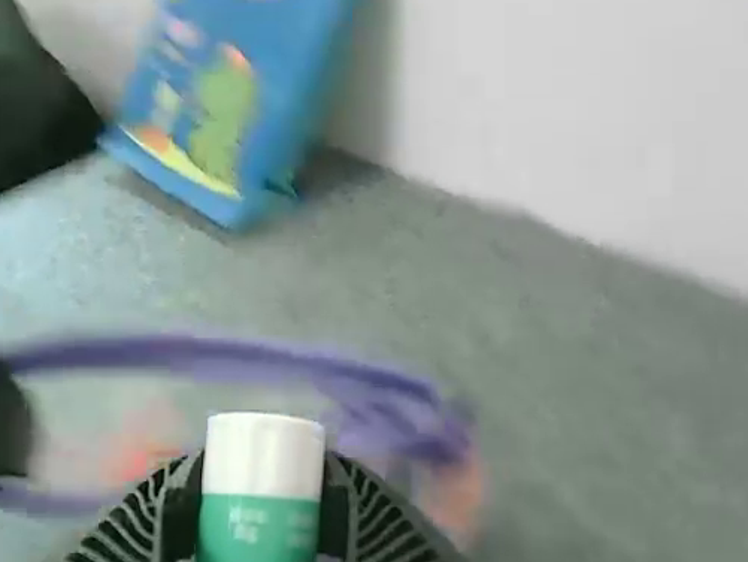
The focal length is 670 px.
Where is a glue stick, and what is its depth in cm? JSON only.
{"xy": [257, 553], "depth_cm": 11.1}
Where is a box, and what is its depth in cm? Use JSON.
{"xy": [238, 84], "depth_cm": 53.6}
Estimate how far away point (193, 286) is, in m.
0.48
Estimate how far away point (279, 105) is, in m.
0.51
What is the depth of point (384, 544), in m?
0.10
